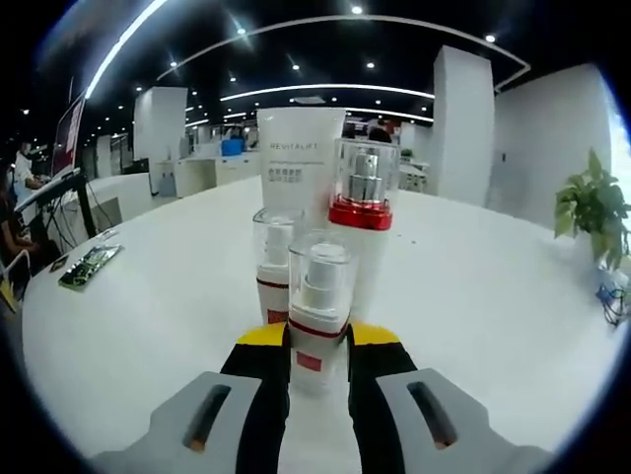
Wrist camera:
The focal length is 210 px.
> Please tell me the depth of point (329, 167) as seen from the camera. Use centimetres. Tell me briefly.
I'd say 12.2 cm.
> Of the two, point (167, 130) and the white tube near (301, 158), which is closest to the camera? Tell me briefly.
The white tube near (301, 158) sits closer.
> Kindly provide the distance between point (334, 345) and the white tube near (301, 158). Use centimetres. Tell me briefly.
approx 10.7 cm
